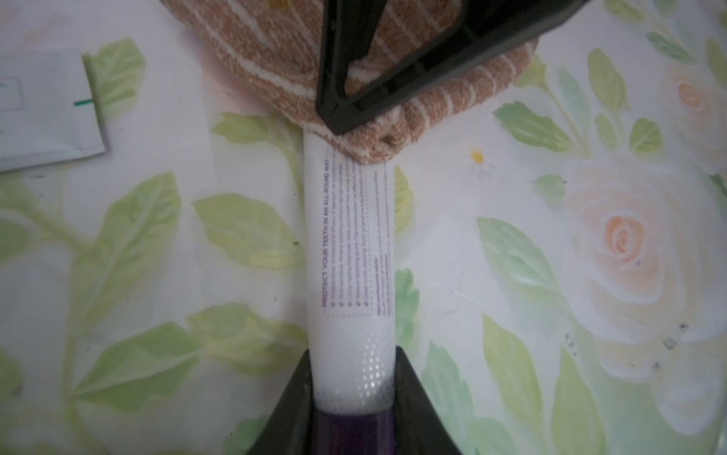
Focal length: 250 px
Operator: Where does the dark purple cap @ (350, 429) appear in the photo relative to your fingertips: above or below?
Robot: Below.
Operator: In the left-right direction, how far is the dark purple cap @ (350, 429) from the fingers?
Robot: 0.2 centimeters to the left.
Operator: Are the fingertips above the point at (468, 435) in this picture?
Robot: Yes.
